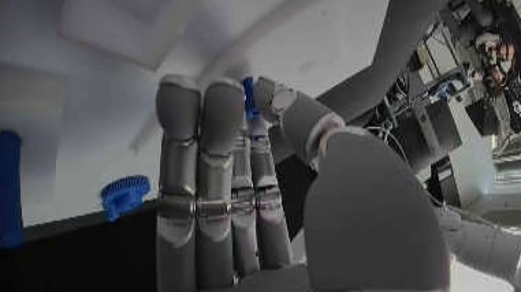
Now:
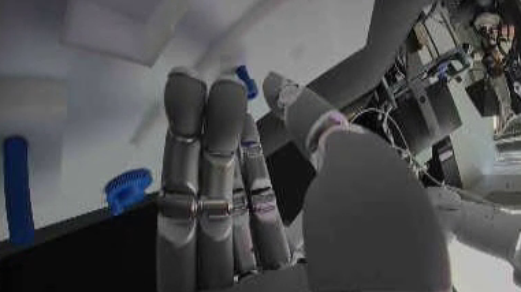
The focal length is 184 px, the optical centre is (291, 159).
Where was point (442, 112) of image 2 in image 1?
[442, 131]
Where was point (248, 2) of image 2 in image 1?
[260, 10]
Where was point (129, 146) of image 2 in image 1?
[128, 152]
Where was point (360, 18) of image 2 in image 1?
[369, 35]
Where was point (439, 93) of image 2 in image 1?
[439, 112]
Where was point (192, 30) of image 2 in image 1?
[200, 35]
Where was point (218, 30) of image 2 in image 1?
[227, 38]
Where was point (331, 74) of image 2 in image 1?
[336, 90]
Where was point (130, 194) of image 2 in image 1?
[127, 200]
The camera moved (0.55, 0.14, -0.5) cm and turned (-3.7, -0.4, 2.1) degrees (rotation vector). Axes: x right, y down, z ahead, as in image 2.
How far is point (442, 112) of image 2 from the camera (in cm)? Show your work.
Same point in image 1: (442, 131)
Lens distortion: too large to triangulate
Depth by eye ≈ 98.6 cm
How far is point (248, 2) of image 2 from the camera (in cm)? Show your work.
Same point in image 1: (260, 10)
Lens distortion: too large to triangulate
Depth by eye ≈ 8.4 cm
